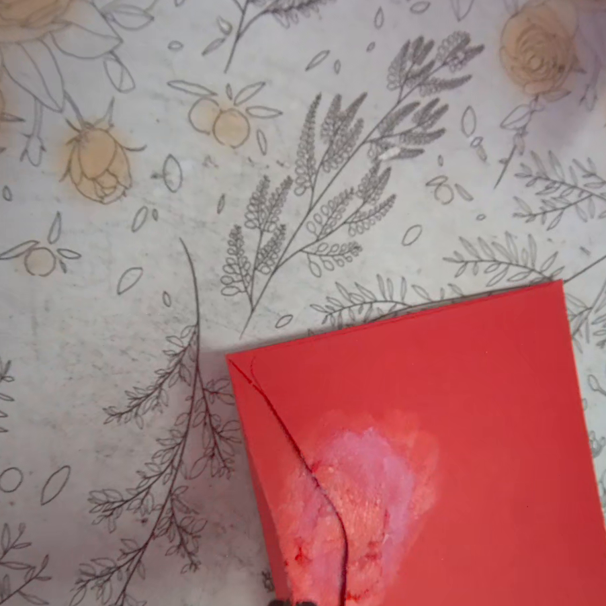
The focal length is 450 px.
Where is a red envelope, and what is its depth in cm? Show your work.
Location: (430, 411)
Endpoints: (268, 551), (596, 482)
Size in the image = √((596 − 268)² + (551 − 482)²) = 335 px
True size ≈ 10.5 cm
Depth = focal length × true size / size in the image = 450 × 10.5 / 335 = 14.1 cm
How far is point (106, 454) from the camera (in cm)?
12.1
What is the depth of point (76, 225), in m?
0.12
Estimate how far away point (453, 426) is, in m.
0.13
